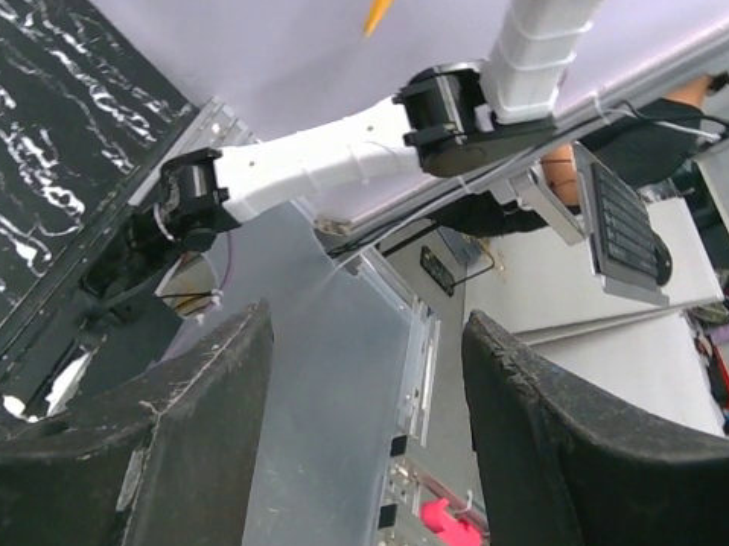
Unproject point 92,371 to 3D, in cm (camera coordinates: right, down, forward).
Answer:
(-25.7, 9.3, 56.7)

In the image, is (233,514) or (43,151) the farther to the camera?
(43,151)

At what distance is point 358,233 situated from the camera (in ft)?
3.049

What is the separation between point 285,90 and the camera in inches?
32.46

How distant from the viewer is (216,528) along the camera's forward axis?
102 millimetres

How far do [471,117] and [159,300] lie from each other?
0.385 metres

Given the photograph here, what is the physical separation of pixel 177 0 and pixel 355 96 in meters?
0.262

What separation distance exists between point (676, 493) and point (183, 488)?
64mm

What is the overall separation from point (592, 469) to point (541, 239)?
3.178 m

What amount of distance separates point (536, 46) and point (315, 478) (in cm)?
55.7

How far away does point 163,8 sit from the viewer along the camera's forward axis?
0.766m

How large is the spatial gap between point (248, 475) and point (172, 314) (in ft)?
1.877

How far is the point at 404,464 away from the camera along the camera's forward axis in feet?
2.896

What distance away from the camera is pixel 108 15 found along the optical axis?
0.755 metres

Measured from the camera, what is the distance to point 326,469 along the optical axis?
0.770m

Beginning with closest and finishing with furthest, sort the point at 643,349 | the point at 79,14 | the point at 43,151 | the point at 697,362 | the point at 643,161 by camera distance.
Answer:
the point at 43,151 → the point at 79,14 → the point at 643,161 → the point at 697,362 → the point at 643,349

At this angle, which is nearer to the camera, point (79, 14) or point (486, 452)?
point (486, 452)

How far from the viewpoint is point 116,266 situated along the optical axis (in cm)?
62.1

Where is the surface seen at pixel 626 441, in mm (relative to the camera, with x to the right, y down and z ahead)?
(29, 19, 67)

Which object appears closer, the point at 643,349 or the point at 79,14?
the point at 79,14

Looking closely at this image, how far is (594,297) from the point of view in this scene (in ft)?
8.954

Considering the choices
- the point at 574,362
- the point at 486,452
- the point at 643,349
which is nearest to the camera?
the point at 486,452

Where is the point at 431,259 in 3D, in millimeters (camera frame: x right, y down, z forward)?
(335, -71, 2988)
